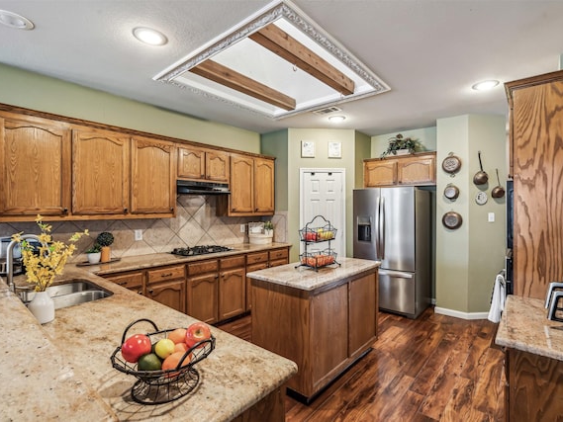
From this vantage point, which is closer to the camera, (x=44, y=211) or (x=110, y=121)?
(x=44, y=211)

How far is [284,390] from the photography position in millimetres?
1051

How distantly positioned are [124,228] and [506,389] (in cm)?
349

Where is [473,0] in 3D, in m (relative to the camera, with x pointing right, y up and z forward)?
(1.12, 1.23, 1.69)

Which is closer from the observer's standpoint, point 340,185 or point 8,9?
point 8,9

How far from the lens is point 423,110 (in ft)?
11.8

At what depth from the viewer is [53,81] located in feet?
9.37

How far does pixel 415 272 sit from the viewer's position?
3750 mm

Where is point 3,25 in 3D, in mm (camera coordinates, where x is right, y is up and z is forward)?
(-1808, 1213, 2042)

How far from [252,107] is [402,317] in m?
3.23

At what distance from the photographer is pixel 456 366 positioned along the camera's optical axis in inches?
101

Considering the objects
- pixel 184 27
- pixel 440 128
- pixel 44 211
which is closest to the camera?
pixel 184 27

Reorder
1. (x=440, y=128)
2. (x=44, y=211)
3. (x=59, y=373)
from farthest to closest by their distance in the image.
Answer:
(x=440, y=128)
(x=44, y=211)
(x=59, y=373)

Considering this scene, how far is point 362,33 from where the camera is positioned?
2.04 metres

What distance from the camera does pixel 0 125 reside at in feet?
7.85

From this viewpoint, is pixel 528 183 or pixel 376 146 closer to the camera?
pixel 528 183

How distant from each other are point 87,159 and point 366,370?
10.2 ft

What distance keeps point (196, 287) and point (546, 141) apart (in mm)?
3244

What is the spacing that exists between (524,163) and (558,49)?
3.80 ft

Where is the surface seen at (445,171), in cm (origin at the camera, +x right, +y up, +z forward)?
(217, 52, 385)

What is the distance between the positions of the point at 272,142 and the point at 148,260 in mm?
2518

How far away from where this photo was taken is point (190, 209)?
3.99 metres

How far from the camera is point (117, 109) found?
10.7 ft
